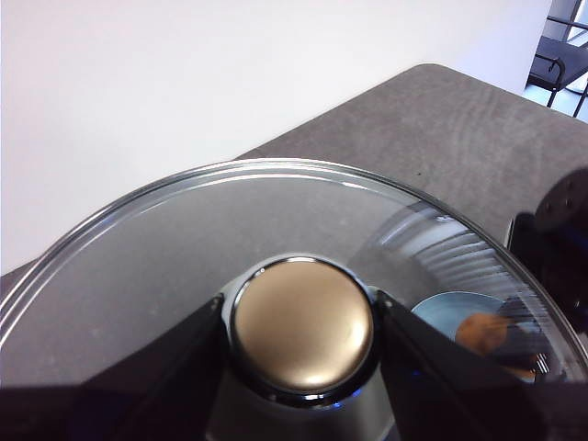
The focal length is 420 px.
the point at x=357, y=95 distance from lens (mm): 1022
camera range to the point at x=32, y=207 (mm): 647
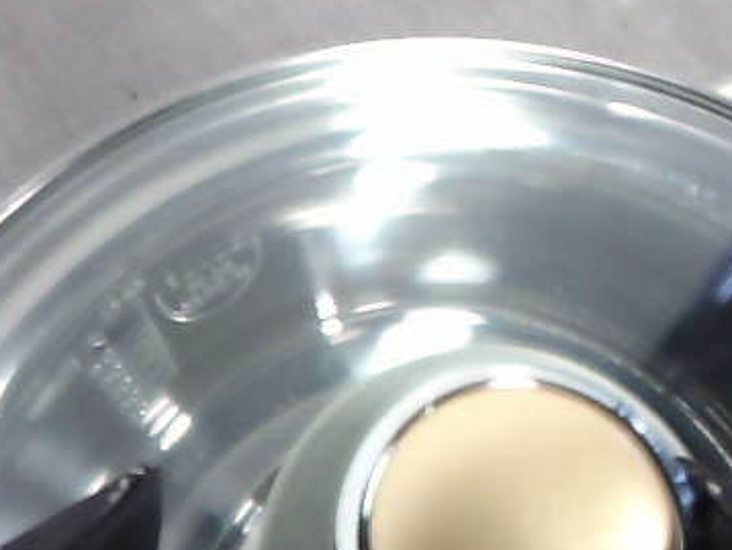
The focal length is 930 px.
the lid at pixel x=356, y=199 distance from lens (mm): 219
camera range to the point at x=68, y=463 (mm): 202
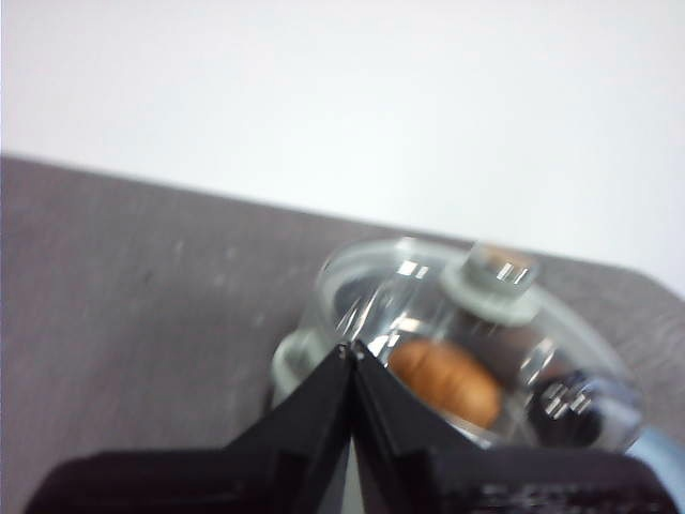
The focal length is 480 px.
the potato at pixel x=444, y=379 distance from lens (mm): 359
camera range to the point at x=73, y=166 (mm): 707
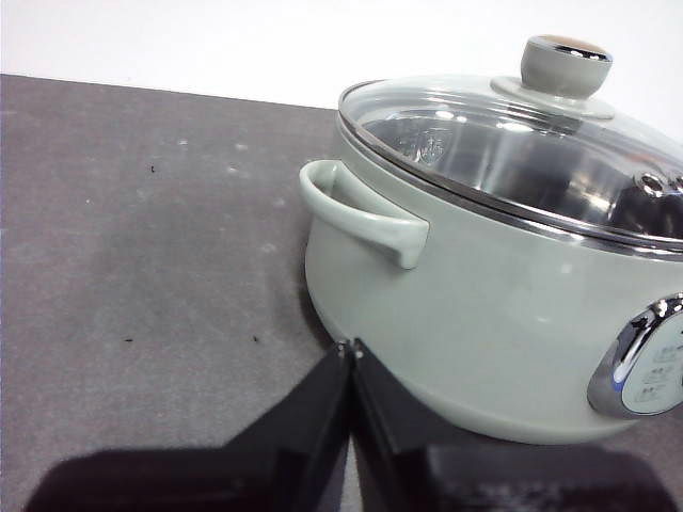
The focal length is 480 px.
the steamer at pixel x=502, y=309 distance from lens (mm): 212
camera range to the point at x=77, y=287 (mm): 315
